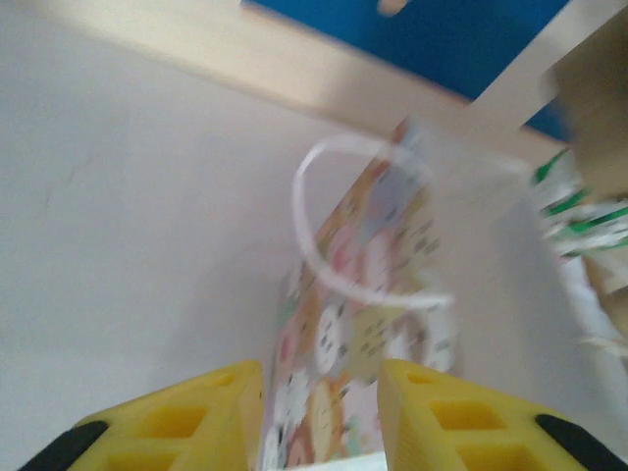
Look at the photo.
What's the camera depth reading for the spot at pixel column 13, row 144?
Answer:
413 millimeters.
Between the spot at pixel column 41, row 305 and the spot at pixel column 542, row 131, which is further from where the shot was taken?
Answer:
The spot at pixel column 542, row 131.
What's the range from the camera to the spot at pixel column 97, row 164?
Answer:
444 millimeters.
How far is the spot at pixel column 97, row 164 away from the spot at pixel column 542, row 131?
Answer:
757 millimeters.
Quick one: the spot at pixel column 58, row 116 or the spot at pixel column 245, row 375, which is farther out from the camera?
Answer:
The spot at pixel column 58, row 116.
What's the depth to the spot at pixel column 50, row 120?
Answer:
447 millimeters.
